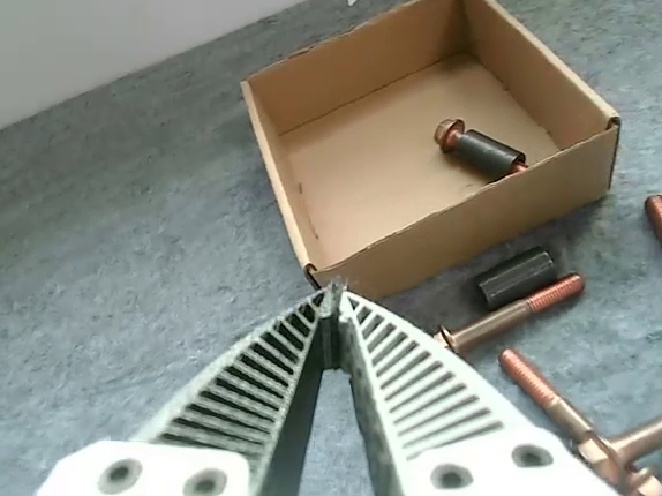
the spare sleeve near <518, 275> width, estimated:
0.7 in
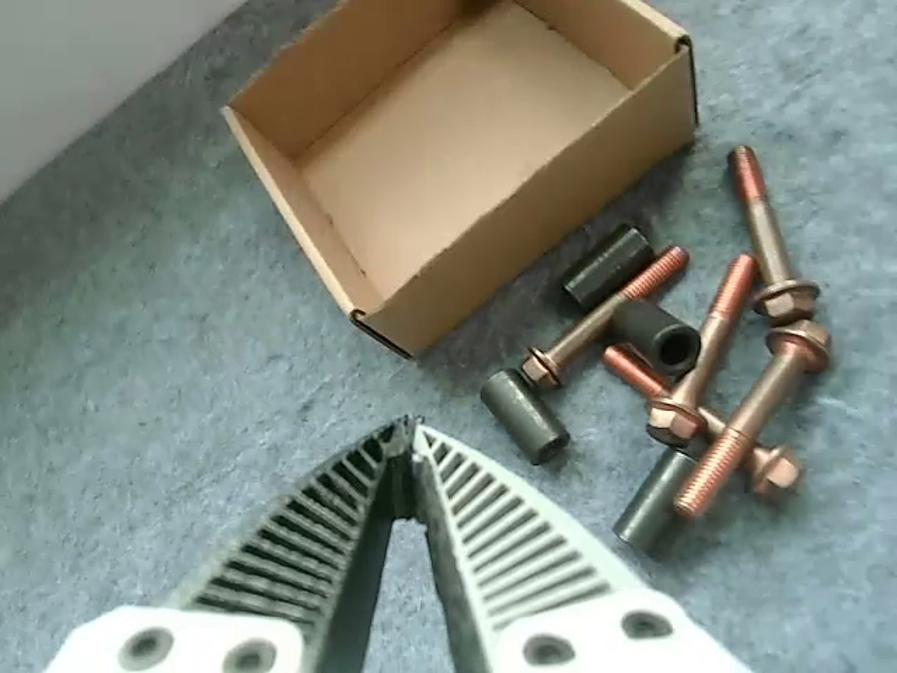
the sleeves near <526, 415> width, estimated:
0.7 in
